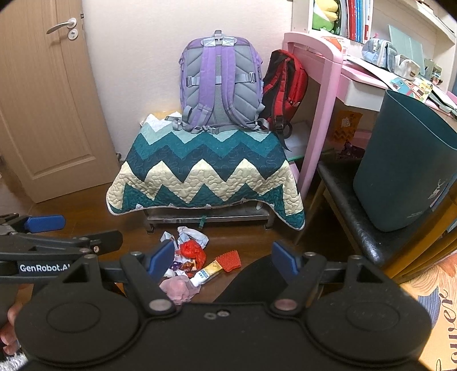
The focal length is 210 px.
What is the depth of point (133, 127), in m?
1.045
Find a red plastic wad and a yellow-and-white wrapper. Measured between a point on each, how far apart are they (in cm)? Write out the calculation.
Red plastic wad: at (192, 249), depth ≈ 81.2 cm
Yellow-and-white wrapper: at (206, 272), depth ≈ 75.2 cm
Gap in the image plane ≈ 9.6 cm
Depth gap = 81.2 - 75.2 = 6.0 cm
Distance = √(gap in the image plane² + depth gap²) = √(9.6² + 6.0²) = 11.3 cm
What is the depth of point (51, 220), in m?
0.172
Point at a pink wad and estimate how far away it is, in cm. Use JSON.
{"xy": [177, 288], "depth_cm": 69.4}
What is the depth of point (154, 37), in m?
0.723
